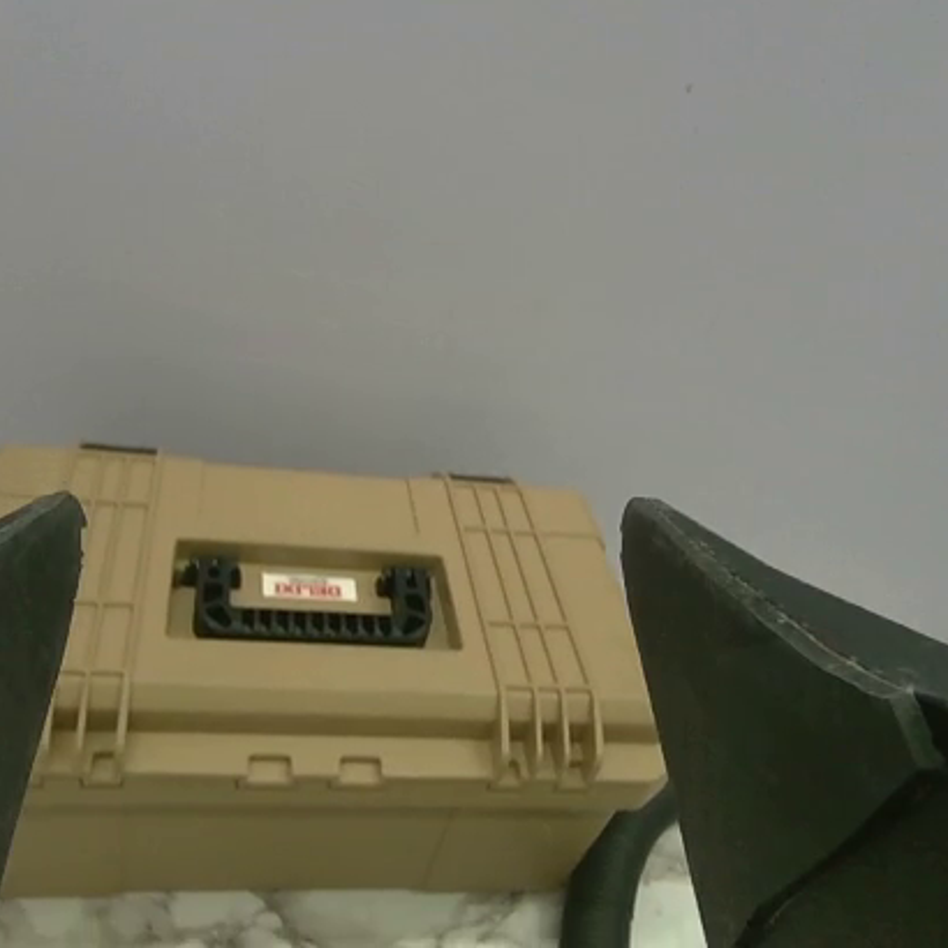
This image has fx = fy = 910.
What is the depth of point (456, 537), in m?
0.612
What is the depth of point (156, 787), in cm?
47.1
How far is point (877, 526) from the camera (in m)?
0.858
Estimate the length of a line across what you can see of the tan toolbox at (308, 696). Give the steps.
Real size ≈ 27.5 cm
Endpoints: (305, 472), (312, 886)
Size in pixels = √((312 − 305)² + (886 − 472)²) = 414 px
